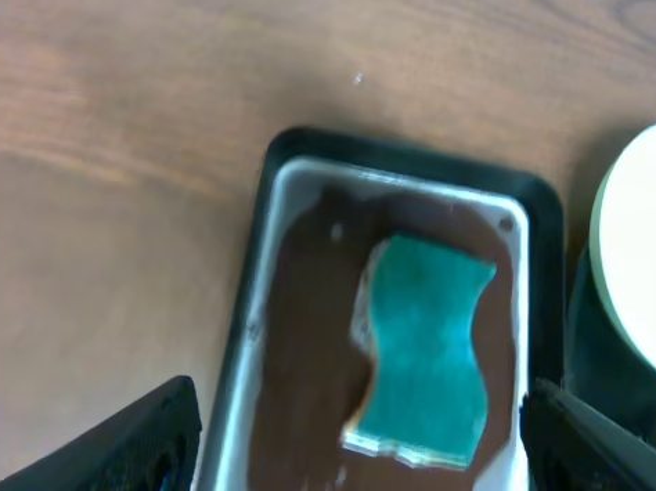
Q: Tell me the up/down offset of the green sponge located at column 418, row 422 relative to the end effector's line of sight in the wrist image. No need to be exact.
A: You need 121 mm down.
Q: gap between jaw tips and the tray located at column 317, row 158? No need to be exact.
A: Estimated at 212 mm.
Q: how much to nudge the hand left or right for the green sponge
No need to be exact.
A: Looks like 31 mm right.
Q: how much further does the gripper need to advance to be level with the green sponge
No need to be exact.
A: About 104 mm along the axis.
